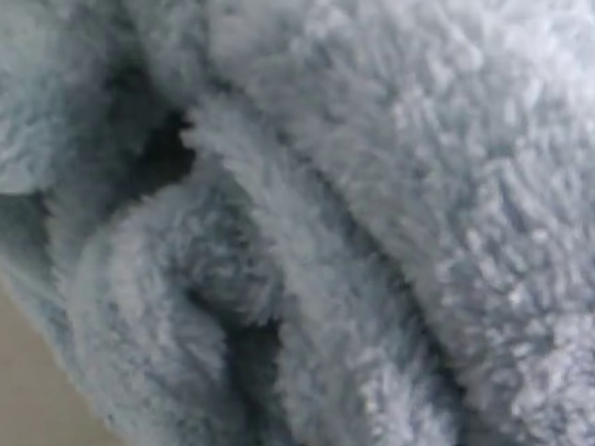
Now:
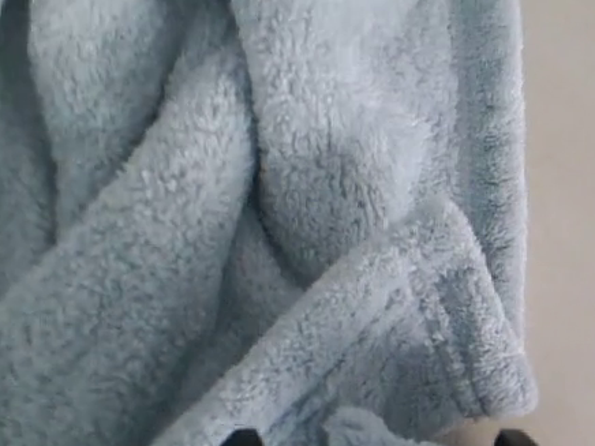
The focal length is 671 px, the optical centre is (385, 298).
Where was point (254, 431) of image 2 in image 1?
on the gripper
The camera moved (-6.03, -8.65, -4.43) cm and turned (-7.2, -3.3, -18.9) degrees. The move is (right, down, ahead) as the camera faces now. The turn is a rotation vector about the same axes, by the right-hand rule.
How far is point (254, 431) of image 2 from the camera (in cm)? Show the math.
In image 1: it moves with the camera, so can't triangulate
Depth ≈ 11.3 cm
